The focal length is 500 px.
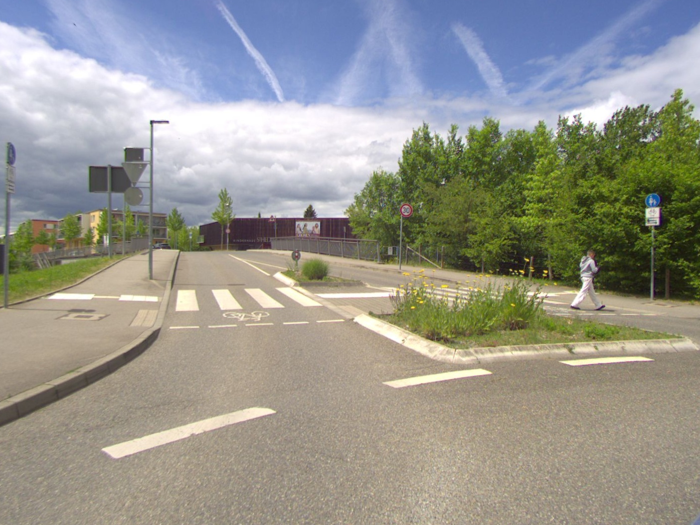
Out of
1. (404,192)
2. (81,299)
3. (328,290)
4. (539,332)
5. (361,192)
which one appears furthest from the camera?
(361,192)

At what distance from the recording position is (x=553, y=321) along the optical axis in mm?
9027

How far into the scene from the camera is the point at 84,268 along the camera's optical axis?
17.0m

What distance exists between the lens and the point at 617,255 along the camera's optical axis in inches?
662

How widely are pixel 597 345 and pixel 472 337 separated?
180 cm

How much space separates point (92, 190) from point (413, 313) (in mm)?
20417

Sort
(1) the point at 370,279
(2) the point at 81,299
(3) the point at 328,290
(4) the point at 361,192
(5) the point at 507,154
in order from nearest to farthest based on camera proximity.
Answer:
1. (2) the point at 81,299
2. (3) the point at 328,290
3. (1) the point at 370,279
4. (5) the point at 507,154
5. (4) the point at 361,192

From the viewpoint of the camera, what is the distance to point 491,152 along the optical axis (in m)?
29.3

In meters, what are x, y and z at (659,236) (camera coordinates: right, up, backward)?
(9.45, 0.75, -15.77)

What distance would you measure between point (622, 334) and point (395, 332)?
3724mm

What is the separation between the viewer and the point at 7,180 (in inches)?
378

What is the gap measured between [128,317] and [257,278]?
28.9ft

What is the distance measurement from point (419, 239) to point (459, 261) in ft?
22.4

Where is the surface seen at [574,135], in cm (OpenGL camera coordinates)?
(1285, 700, -2919)

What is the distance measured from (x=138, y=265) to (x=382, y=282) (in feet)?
34.1

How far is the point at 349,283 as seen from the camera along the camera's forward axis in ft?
54.8

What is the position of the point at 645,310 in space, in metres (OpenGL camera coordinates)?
(7.69, -1.20, -13.45)

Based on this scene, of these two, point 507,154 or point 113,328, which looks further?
point 507,154

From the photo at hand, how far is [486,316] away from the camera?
865 centimetres

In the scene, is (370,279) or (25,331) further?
(370,279)

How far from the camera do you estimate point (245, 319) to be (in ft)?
32.1

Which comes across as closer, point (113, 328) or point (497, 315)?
point (113, 328)

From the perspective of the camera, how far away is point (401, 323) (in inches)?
355
